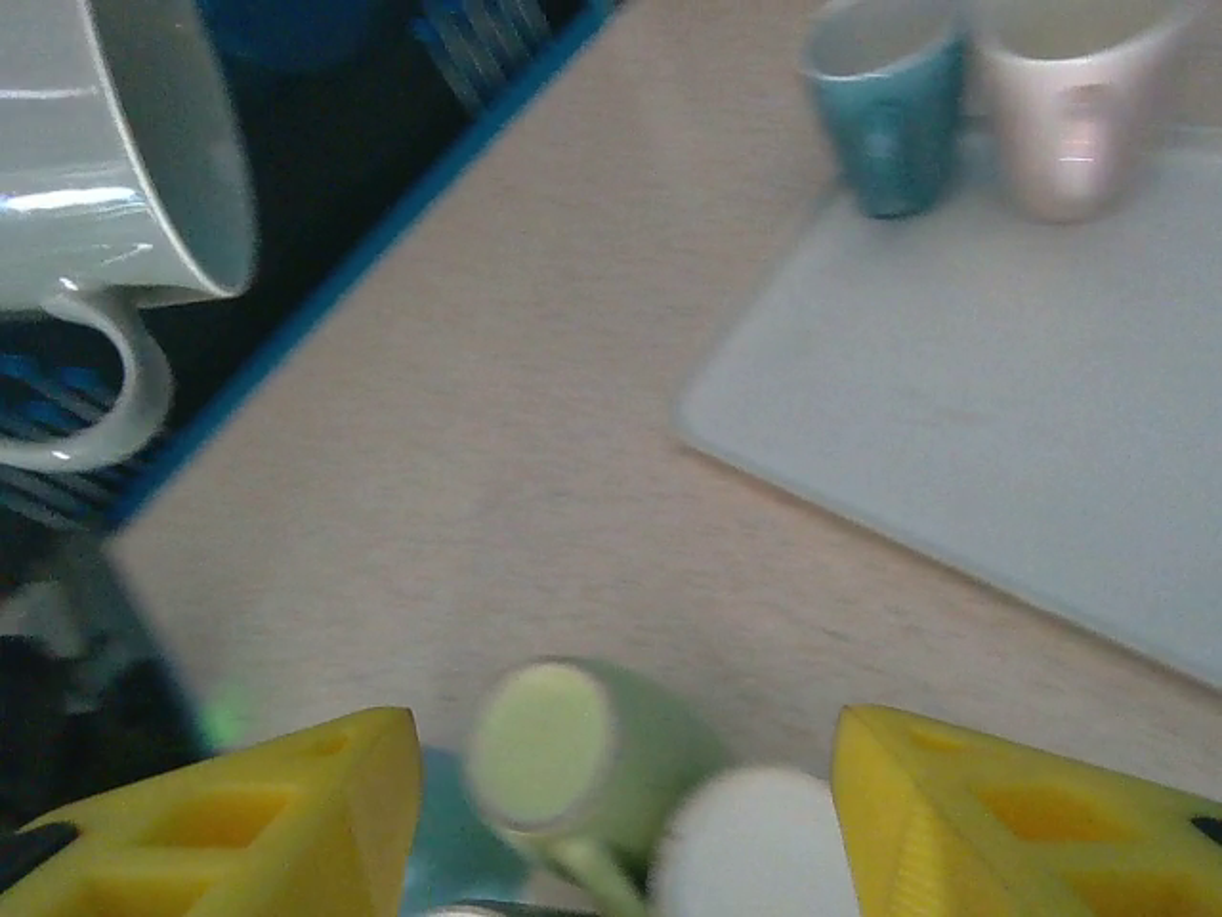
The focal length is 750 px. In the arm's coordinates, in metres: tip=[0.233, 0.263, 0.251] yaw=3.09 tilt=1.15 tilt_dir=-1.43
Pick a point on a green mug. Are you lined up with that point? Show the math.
Green mug: at (587, 753)
Spot straight below the gripper: (839, 889)
Error right in the picture ≈ -0.071 m
Error up in the picture ≈ 0.042 m
Picture right, in the arm's axes = (cos(yaw), sin(yaw)) = (cos(3.09), sin(3.09)) = (-0.999, 0.052)
Picture up, in the arm's axes = (-sin(yaw), cos(yaw)) = (-0.052, -0.999)
Move = error right * picture right + error up * picture up = -0.071 * (-0.999, 0.052) + 0.042 * (-0.052, -0.999) = (0.069, -0.046) m
New position = tip + move = (0.233, 0.263) + (0.069, -0.046) = (0.302, 0.217) m
Distance to move = sqrt(0.069^2 + (-0.046)^2) = 0.083 m
Lined up (within 0.02 m)? 0.083 >= 0.02, so no
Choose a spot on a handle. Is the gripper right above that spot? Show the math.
Handle: at (128, 425)
Spot straight below the gripper: (839, 889)
Error right in the picture ≈ -0.099 m
Error up in the picture ≈ 0.069 m
Picture right, in the arm's axes = (cos(yaw), sin(yaw)) = (cos(3.09), sin(3.09)) = (-0.999, 0.052)
Picture up, in the arm's axes = (-sin(yaw), cos(yaw)) = (-0.052, -0.999)
Move = error right * picture right + error up * picture up = -0.099 * (-0.999, 0.052) + 0.069 * (-0.052, -0.999) = (0.095, -0.074) m
New position = tip + move = (0.233, 0.263) + (0.095, -0.074) = (0.328, 0.189) m
Distance to move = sqrt(0.095^2 + (-0.074)^2) = 0.120 m
Lined up (within 0.02 m)? 0.120 >= 0.02, so no
